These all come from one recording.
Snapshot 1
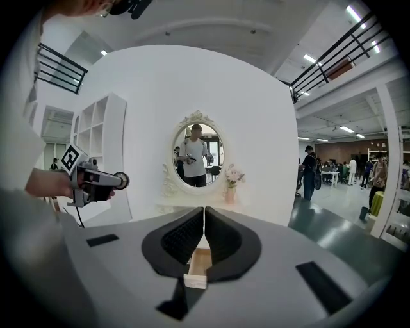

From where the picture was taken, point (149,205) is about eighty-eight centimetres away.
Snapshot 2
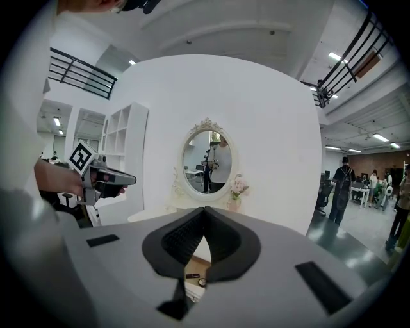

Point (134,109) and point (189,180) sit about one hundred seven centimetres from each other.
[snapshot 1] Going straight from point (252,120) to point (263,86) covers forty-two centimetres.
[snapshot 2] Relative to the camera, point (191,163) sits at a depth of eighty-eight centimetres.
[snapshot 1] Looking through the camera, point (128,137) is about eighty-seven centimetres away.
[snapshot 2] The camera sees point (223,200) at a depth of seventy-four centimetres.
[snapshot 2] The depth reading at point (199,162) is eighty-six centimetres.
